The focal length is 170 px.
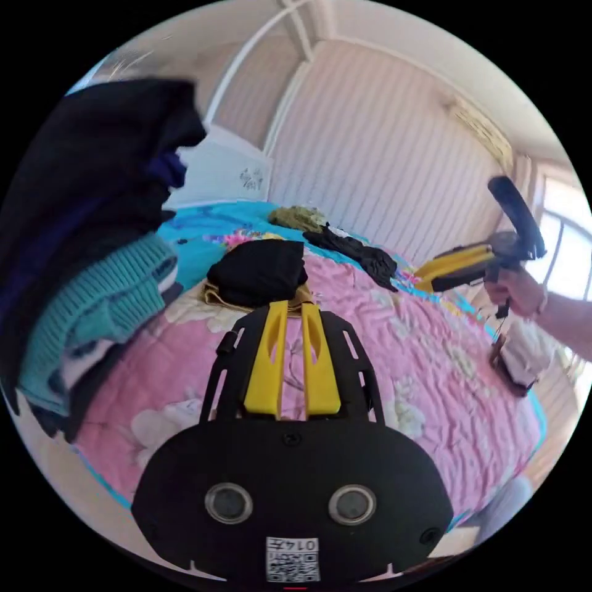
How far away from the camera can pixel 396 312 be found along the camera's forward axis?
0.558m

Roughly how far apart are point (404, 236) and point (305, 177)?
1.293m

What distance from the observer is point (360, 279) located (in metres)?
0.646

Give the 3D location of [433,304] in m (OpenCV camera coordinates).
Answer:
(0.730, 0.012, 0.766)

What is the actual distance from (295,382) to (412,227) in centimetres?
213.2

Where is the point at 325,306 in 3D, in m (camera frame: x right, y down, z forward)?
(0.073, 0.009, 0.449)

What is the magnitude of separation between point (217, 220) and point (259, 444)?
3.379ft

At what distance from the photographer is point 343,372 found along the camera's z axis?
74 millimetres

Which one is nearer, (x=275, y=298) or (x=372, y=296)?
(x=275, y=298)

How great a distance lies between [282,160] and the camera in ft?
4.930

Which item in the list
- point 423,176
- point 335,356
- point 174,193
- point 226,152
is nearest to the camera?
point 335,356

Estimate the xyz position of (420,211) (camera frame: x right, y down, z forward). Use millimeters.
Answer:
(1371, -1017, 1488)

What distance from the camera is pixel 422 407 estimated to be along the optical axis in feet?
0.830

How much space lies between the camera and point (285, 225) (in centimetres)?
108.9

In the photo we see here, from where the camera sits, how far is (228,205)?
3.562 ft

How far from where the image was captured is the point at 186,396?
17.6 cm

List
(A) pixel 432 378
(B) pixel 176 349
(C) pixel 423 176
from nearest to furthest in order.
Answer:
(B) pixel 176 349 → (A) pixel 432 378 → (C) pixel 423 176

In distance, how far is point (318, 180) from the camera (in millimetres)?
1576

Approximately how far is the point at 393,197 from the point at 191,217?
73.86 inches

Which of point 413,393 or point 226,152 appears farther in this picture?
point 226,152

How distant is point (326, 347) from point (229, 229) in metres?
0.858

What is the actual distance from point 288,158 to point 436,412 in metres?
2.192

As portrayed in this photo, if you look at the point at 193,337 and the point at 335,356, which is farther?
the point at 193,337
